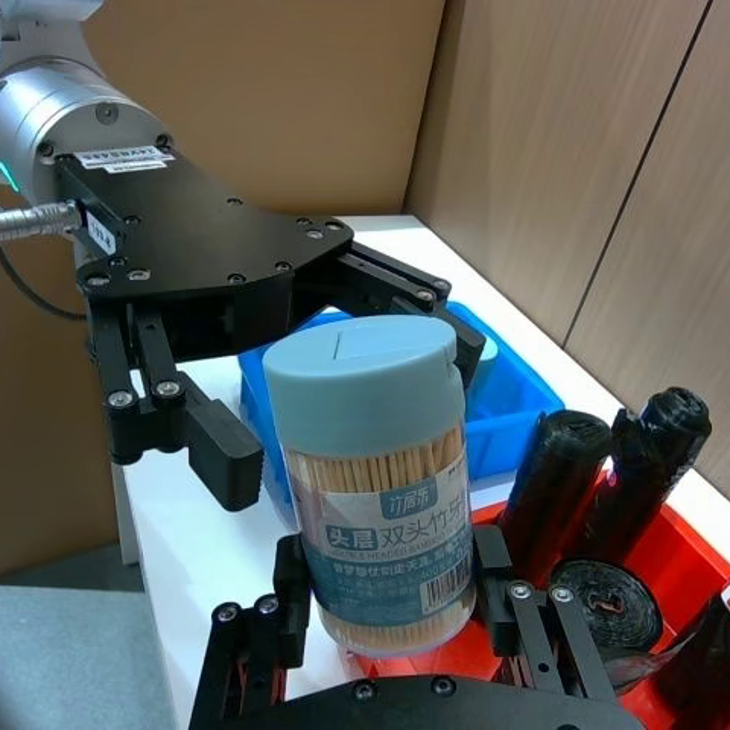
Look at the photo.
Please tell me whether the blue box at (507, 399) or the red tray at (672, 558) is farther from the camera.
the blue box

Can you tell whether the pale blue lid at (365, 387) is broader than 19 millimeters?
yes

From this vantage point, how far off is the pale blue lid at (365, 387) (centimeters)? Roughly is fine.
about 12 centimeters

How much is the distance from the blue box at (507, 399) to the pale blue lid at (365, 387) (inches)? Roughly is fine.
about 17 inches

